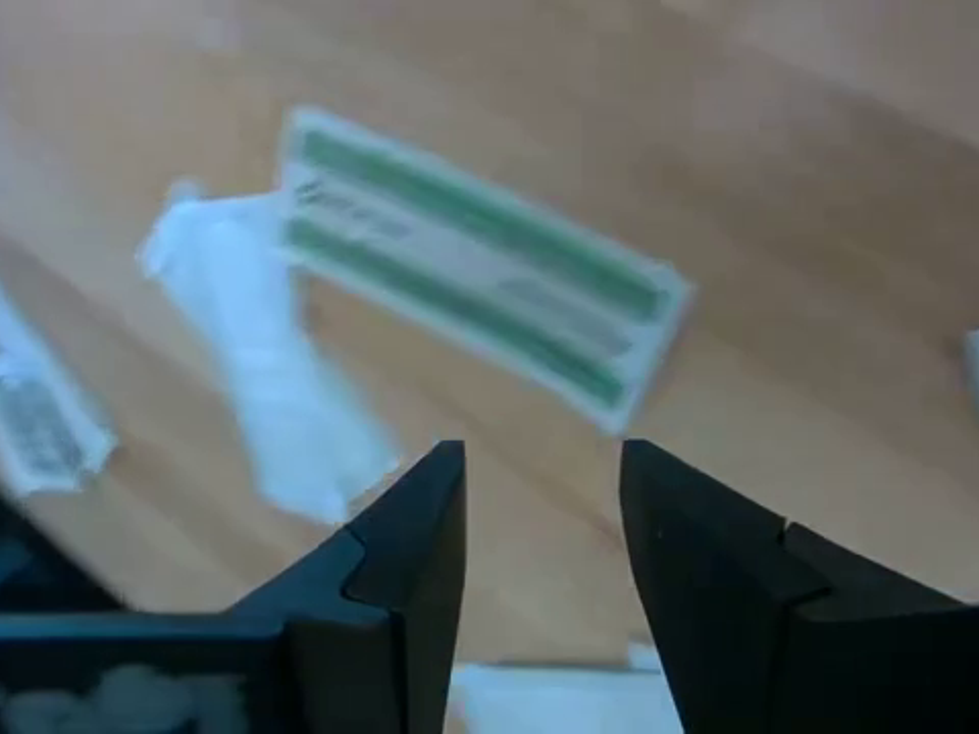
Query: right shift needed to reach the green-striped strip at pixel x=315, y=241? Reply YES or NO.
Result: NO
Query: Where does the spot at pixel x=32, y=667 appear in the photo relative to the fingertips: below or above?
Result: below
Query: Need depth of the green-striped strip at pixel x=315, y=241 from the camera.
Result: 15.0 cm
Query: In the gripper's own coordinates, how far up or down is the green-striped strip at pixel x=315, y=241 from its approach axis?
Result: 2.9 cm up
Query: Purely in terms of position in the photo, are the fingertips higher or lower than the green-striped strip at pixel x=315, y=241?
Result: lower
